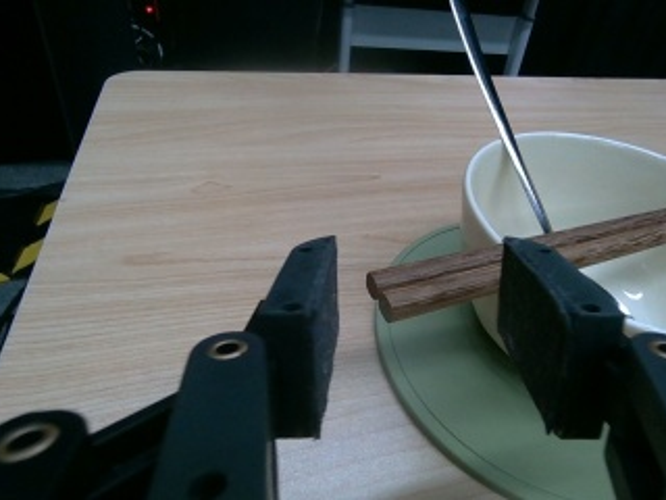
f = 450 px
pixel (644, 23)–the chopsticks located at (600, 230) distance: 74.9 inches.
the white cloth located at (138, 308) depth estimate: Not in frame.
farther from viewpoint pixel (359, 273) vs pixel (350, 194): Pixel (350, 194).
